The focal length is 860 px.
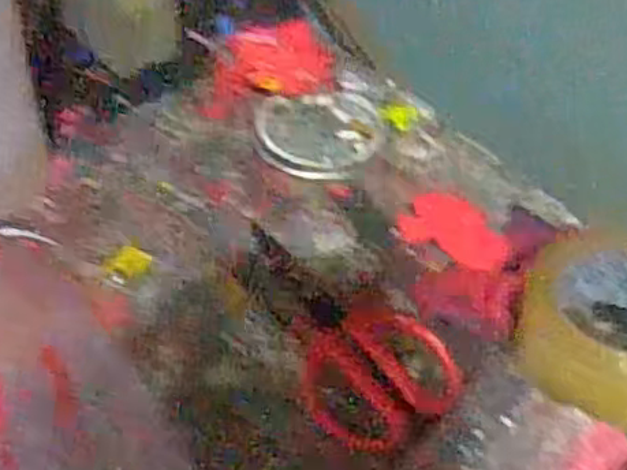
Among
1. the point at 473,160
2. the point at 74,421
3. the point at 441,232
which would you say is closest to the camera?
the point at 74,421

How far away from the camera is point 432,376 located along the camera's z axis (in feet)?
1.678

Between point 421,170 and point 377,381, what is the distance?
0.191 meters

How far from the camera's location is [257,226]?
60.9 cm

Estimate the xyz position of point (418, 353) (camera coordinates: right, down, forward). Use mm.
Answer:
(64, 72, 526)

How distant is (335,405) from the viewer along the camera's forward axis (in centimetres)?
50.3

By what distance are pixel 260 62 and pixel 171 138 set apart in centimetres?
9.7

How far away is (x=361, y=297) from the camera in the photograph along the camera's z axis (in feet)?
1.857

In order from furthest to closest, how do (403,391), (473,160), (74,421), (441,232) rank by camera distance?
1. (473,160)
2. (441,232)
3. (403,391)
4. (74,421)

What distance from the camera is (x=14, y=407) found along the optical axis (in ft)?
1.452

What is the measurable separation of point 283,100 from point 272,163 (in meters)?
0.066

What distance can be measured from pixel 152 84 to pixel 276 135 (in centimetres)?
11.2

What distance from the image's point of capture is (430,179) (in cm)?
63.5

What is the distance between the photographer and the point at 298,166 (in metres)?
0.648

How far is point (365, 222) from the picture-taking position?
2.002 feet

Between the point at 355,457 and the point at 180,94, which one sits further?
the point at 180,94

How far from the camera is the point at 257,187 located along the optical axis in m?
0.633

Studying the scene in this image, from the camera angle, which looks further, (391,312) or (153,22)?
(153,22)

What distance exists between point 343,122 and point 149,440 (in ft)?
1.027

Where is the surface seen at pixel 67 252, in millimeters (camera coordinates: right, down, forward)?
(-165, 11, 580)

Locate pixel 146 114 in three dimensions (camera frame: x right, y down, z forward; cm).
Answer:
(-13.1, -9.5, 67.9)

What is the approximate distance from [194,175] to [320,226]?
0.342ft

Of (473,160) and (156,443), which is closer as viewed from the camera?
(156,443)
